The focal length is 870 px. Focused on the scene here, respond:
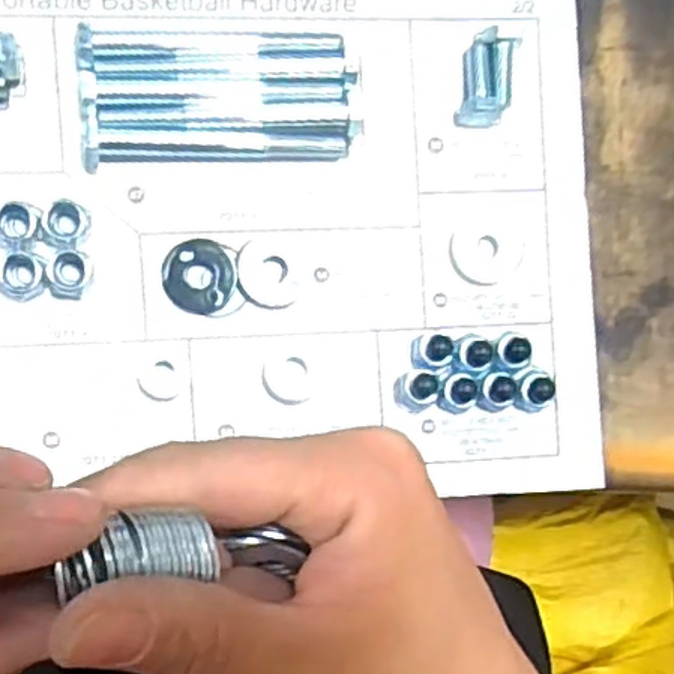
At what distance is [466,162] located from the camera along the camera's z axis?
0.394 meters

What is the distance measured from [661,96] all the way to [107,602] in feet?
1.199

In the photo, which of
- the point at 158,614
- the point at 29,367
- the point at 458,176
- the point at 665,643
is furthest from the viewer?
the point at 665,643

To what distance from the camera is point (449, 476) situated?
38.0 cm

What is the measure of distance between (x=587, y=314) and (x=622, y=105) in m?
0.095

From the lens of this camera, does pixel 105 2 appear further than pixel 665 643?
No

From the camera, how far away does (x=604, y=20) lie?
0.418 metres

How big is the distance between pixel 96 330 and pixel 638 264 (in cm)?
24.1

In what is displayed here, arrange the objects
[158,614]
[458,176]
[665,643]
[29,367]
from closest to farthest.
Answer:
[158,614], [29,367], [458,176], [665,643]

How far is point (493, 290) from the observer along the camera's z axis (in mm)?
391

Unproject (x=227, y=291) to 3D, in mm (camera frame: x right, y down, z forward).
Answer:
(-46, -18, 366)

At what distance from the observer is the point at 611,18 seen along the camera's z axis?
1.374 ft

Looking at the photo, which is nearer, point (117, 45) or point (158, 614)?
point (158, 614)

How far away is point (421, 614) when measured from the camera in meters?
0.172

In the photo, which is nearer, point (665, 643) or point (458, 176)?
point (458, 176)

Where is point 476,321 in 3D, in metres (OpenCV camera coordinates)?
(0.060, -0.005, 0.389)

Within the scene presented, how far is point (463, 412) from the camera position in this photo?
0.381 meters

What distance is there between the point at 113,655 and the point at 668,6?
39.4cm

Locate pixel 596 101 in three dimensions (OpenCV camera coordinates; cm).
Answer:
(11.4, -10.2, 41.5)

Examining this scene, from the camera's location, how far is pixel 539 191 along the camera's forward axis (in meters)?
0.401

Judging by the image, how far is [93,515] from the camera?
147 millimetres

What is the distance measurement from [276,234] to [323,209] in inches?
0.90

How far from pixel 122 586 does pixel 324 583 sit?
0.154 ft
